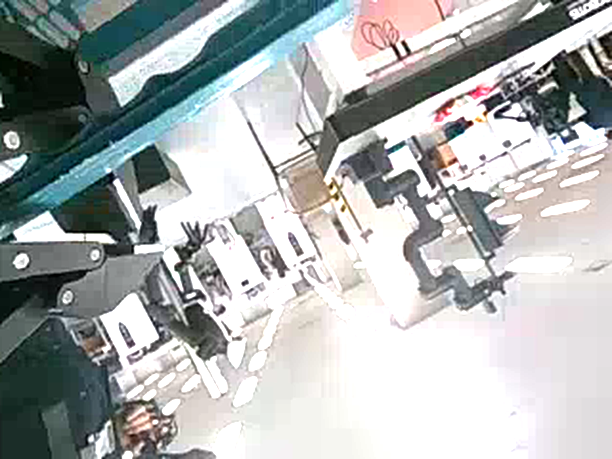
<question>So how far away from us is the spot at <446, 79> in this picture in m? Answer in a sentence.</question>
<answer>The spot at <446, 79> sits about 1.42 m away.</answer>
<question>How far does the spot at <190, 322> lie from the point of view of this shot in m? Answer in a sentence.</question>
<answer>The camera is 2.40 m from the spot at <190, 322>.</answer>
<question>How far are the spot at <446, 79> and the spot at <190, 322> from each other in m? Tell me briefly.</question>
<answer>1.84 m or so.</answer>
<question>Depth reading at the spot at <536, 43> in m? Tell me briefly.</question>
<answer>1.47 m, roughly.</answer>
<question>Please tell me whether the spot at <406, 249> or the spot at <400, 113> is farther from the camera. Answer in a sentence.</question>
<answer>The spot at <406, 249> is more distant.</answer>
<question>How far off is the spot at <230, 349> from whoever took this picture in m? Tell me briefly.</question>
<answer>Estimated at 2.45 m.</answer>
